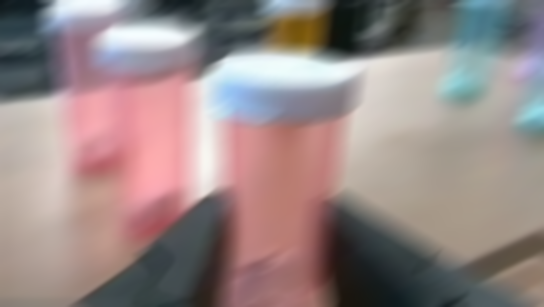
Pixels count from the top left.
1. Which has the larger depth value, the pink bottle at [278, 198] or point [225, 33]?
point [225, 33]
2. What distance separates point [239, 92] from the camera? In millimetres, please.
approximately 81 millimeters
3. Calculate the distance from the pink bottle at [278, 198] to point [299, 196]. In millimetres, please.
approximately 4 millimeters
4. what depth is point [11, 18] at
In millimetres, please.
approximately 2408 millimeters
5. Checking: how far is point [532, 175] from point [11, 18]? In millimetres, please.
approximately 2801 millimeters
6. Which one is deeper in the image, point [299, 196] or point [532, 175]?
point [532, 175]
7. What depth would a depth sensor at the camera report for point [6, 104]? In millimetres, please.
approximately 228 millimeters
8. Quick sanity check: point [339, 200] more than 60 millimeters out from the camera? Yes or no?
yes
